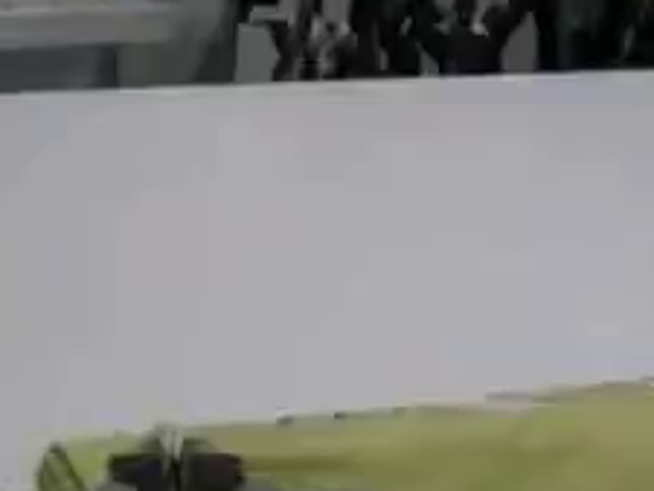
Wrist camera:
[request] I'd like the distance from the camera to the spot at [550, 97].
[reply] 0.681 m
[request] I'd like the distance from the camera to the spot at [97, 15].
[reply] 0.999 m
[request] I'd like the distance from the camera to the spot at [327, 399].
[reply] 0.336 m
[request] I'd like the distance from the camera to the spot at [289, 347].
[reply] 0.360 m
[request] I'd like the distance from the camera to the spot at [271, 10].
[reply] 1.300 m
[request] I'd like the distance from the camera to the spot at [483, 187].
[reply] 0.526 m
